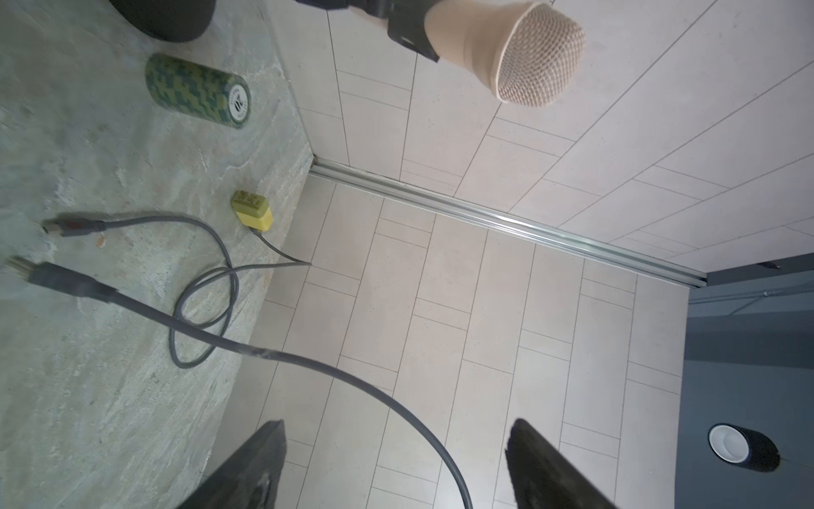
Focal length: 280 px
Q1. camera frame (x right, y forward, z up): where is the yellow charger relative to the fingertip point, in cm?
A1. [-18.7, 27.1, 12.5]

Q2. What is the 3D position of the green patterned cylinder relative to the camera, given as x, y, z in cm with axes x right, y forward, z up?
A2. [-15.4, 22.3, 13.0]

